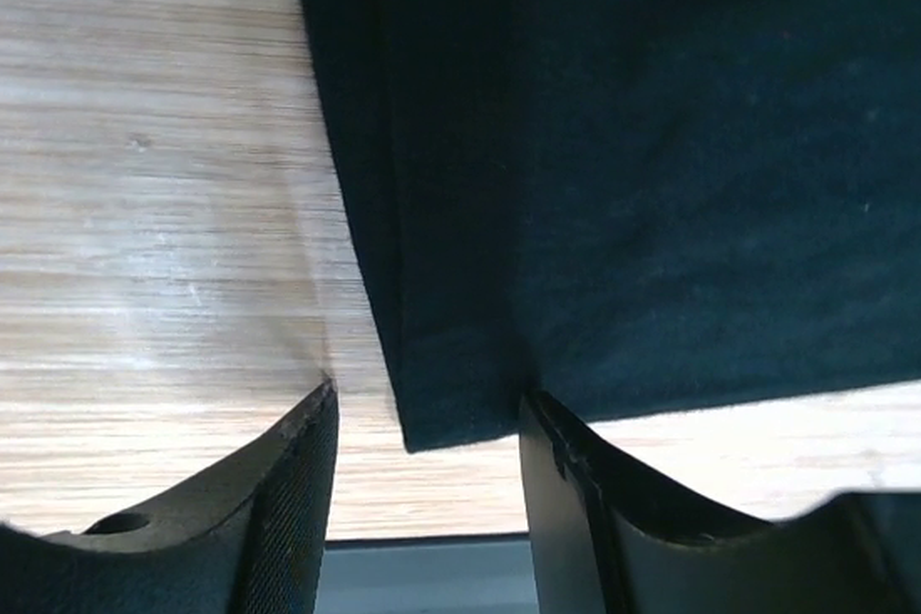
1. Tell me whether the black cloth near 658,159 is left or right of the end effector.
Right.
2. The black cloth near 658,159 is how far from the camera? Roughly is fine.
~10cm.
